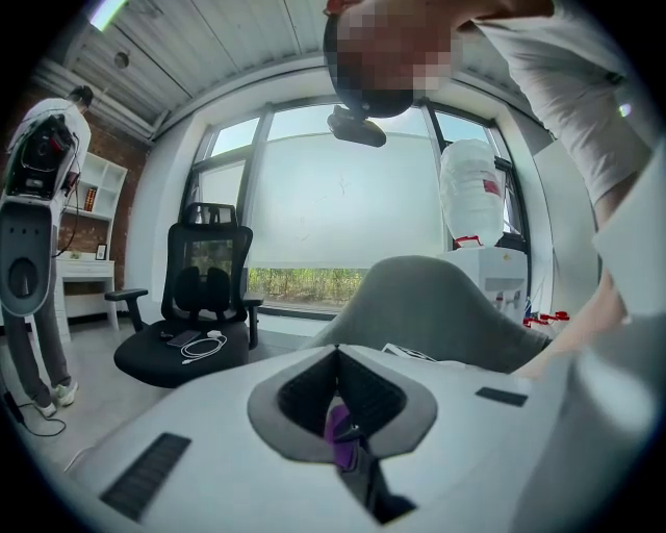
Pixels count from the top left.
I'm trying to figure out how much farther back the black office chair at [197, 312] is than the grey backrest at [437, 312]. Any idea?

0.362 metres

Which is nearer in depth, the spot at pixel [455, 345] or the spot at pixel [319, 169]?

the spot at pixel [455, 345]

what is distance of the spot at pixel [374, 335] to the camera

0.324 metres

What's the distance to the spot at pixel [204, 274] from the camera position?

0.730 metres

